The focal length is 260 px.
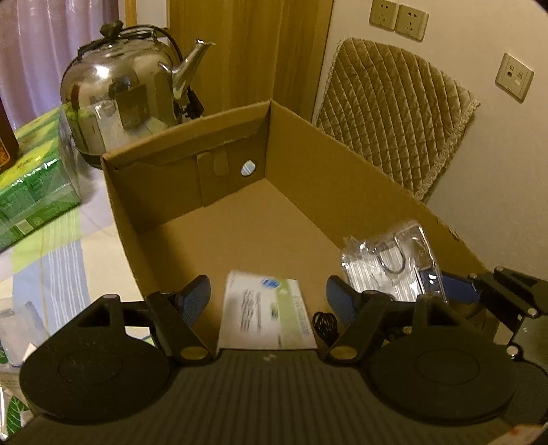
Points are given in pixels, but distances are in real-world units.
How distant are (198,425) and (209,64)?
2.057 ft

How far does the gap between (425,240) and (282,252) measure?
17.3 centimetres

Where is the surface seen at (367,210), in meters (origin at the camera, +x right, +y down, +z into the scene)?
(0.098, -0.008, 0.244)

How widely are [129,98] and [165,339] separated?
0.393m

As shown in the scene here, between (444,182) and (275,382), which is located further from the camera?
(444,182)

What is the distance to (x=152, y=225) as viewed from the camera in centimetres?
30.1

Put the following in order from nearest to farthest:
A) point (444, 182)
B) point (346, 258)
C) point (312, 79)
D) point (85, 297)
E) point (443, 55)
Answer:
1. point (346, 258)
2. point (85, 297)
3. point (443, 55)
4. point (444, 182)
5. point (312, 79)

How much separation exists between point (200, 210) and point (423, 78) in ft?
1.831

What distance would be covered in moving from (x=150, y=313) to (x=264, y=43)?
67.0 cm

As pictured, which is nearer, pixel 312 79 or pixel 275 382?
pixel 275 382

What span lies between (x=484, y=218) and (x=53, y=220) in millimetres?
935

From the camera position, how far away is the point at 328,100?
0.680 m

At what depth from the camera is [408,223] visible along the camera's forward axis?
17.0 centimetres

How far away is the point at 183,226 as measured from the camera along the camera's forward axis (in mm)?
313

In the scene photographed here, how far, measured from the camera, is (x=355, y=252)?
18.4 centimetres

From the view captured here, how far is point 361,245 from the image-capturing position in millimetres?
183

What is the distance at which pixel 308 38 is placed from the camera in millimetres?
606

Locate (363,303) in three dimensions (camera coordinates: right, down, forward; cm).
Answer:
(4.2, 3.9, 10.6)

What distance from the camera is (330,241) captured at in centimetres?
31.8

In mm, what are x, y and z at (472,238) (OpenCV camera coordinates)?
(572, 55, 556)

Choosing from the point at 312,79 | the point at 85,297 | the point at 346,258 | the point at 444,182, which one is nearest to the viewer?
the point at 346,258

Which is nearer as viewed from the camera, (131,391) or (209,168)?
(131,391)

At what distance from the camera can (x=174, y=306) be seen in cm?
10.2
